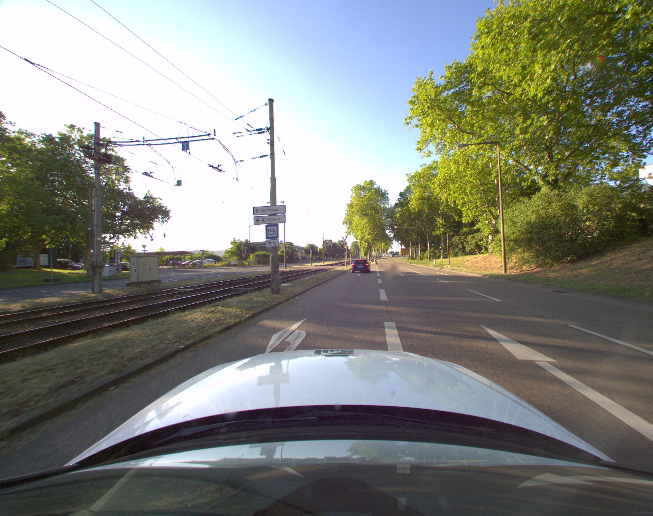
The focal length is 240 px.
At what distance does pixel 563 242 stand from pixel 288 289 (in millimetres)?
17074

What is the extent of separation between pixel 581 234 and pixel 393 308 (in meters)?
15.5

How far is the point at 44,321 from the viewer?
6.99 m

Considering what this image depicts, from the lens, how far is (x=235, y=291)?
1262 cm

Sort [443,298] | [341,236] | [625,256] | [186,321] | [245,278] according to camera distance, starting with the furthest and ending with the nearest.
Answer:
[341,236]
[245,278]
[625,256]
[443,298]
[186,321]

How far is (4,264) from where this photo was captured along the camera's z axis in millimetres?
35037

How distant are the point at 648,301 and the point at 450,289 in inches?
222

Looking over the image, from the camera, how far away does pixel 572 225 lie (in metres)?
15.0

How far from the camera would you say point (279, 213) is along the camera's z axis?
9965mm

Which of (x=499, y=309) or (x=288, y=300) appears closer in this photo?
(x=499, y=309)

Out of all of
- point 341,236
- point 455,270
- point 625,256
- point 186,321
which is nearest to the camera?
point 186,321

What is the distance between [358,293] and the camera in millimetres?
10393

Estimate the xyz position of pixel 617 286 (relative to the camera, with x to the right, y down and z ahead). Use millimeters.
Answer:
(10940, 1145, 9335)

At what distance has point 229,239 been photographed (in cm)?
6246

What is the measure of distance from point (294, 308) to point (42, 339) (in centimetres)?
558

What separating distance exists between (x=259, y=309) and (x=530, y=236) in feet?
60.2

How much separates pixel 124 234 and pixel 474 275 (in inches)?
1889

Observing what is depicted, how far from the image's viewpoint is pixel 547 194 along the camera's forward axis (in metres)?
16.5

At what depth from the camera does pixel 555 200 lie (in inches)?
624

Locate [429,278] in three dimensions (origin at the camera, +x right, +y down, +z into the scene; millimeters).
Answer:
(7065, 1533, 17452)

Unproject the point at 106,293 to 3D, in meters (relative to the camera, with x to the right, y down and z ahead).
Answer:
(-10.67, 1.72, 11.64)

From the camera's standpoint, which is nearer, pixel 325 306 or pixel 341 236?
pixel 325 306

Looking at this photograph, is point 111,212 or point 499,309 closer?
point 499,309
